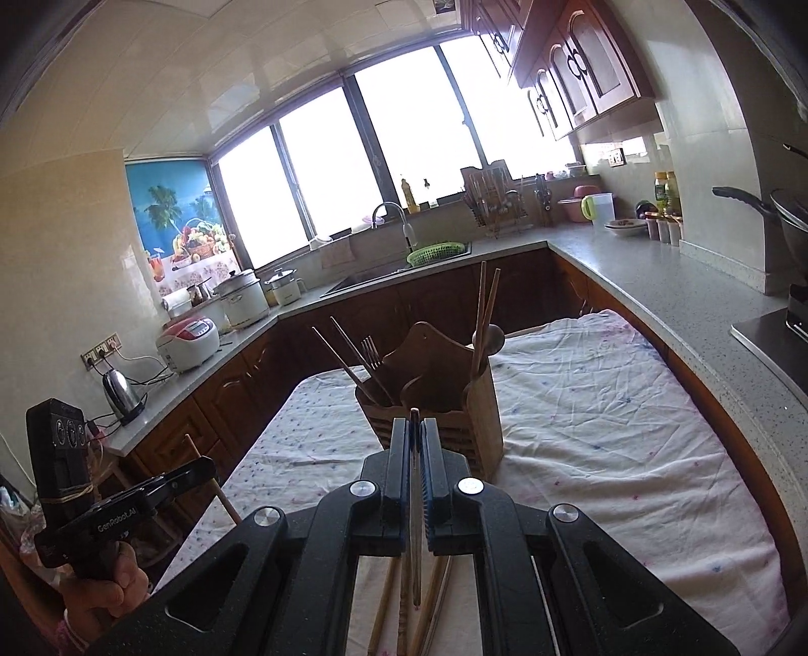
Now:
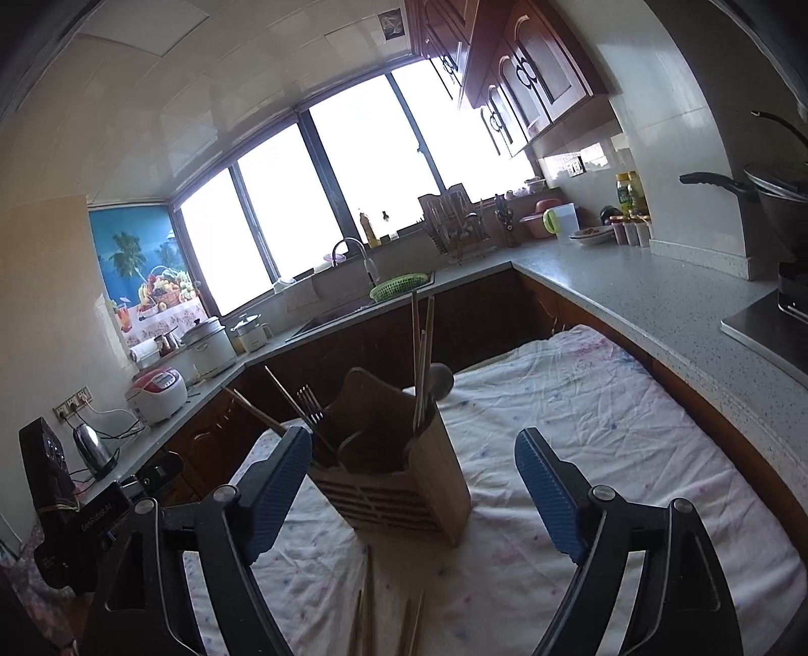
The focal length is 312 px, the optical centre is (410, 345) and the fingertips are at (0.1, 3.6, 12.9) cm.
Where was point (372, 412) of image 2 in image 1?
[431, 360]
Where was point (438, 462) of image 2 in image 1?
[485, 409]
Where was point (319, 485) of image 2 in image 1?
[373, 423]
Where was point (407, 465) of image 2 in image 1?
[464, 404]
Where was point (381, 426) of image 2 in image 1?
[438, 373]
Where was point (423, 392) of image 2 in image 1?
[480, 346]
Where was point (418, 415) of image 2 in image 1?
[475, 365]
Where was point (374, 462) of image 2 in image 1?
[433, 403]
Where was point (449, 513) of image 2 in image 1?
[488, 454]
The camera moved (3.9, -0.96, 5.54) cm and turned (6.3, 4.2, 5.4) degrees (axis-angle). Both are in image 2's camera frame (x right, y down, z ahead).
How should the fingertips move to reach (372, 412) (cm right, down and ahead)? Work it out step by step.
Same point in image 1: (431, 360)
Lens distortion: small
With the camera's turn undone = (431, 360) rotated by (-6.3, -4.2, -5.4) degrees = (411, 394)
Shift in x = 411 − 372 = 39 px
Pixels from centre = 411 − 410 = 1 px
Depth = (focal length × move right − pixels from centre × move ahead) / shift = (312 × 3.9 − 1 × 5.54) / 39 = (1216.8 − 5.54) / 39 = 1211.26 / 39 = 31.1 cm
Right of the camera = (x − centre x) × depth / focal length = (372 − 410) × 31.1 / 312 = -3.8 cm
Down from the camera = (y − centre y) × depth / focal length = (412 − 345) × 31.1 / 312 = 6.7 cm
Offset = (right, down, depth) − fingertips = (-3.8, 6.7, 31.1) − (0.1, 3.6, 12.9) = (-3.9, 3.1, 18.2) cm
Would the fingertips close on that exact spot? no
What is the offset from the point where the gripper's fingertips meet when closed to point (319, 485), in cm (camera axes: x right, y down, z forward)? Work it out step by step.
Same point in image 1: (373, 423)
Lens distortion: too large to triangulate
Estimated depth ≈ 30.6 cm
Right of the camera ≈ -9.9 cm
Down from the camera ≈ 15.2 cm
Offset = (right, down, depth) − fingertips = (-9.9, 15.2, 30.6) − (0.1, 3.6, 12.9) = (-10.0, 11.6, 17.7) cm
Would the fingertips close on that exact spot? no
